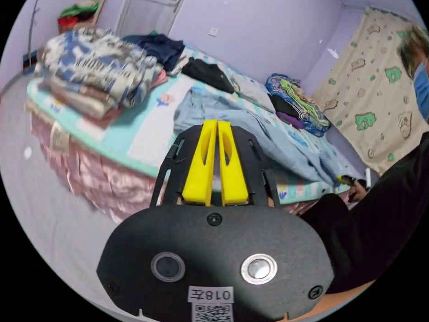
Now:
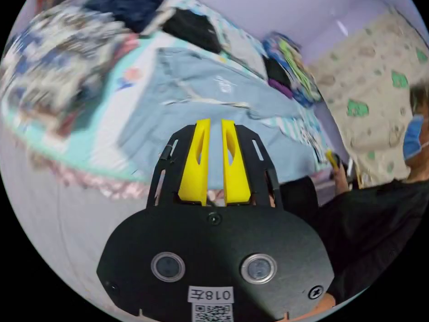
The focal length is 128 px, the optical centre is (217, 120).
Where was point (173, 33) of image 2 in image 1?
[192, 77]
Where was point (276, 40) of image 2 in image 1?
[277, 80]
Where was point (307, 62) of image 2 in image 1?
[309, 94]
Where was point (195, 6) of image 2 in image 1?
[203, 57]
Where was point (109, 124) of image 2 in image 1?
[148, 127]
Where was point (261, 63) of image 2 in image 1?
[267, 98]
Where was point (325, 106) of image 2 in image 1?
[336, 131]
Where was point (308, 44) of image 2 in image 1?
[305, 77]
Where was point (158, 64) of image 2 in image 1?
[185, 95]
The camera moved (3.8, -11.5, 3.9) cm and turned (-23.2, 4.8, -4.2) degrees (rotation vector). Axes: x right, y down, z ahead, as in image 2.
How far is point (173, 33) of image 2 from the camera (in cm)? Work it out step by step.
Match in image 1: (192, 77)
Lens distortion: too large to triangulate
Depth by eye ≈ 48.3 cm
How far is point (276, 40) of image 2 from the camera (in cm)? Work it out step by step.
Match in image 1: (277, 80)
Lens distortion: too large to triangulate
Depth by eye ≈ 132.9 cm
